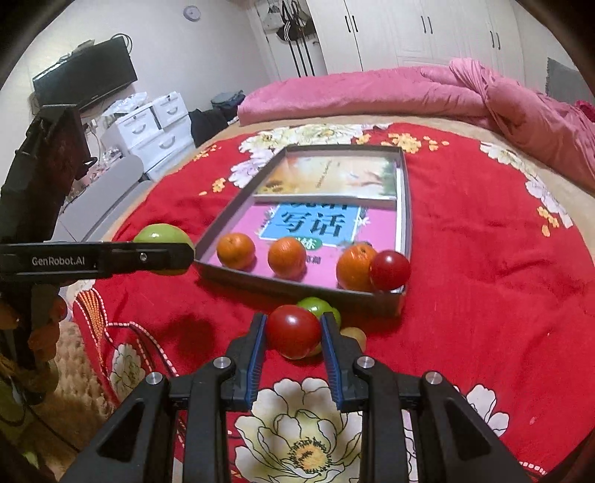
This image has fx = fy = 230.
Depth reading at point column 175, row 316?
That's 223 mm.

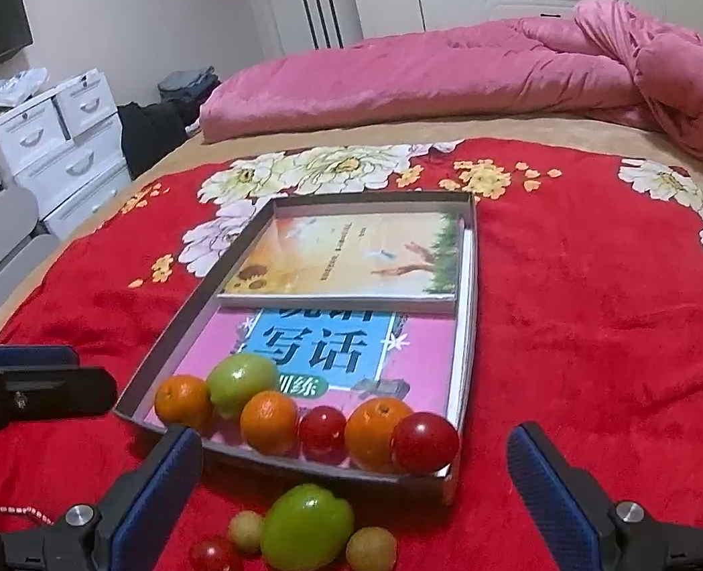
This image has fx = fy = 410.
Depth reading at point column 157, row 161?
That's 1538 mm.

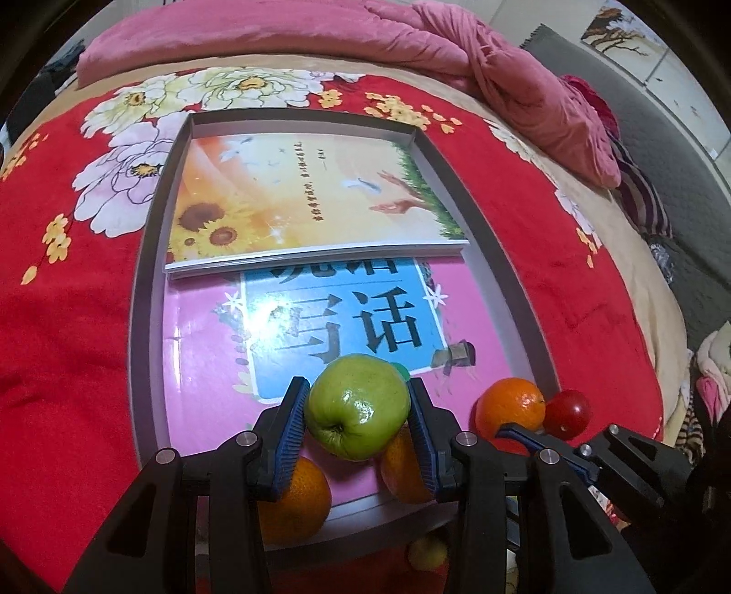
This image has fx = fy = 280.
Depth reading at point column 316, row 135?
That's 214 mm.

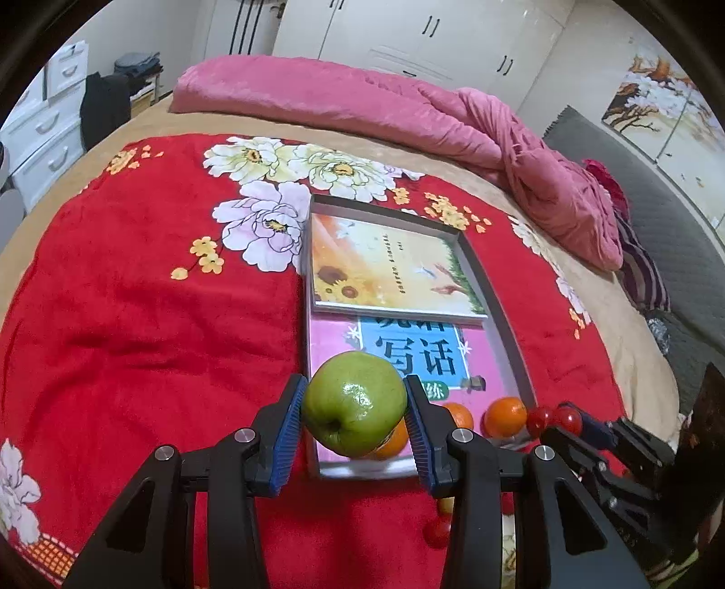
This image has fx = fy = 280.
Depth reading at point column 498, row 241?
That's 434 mm.

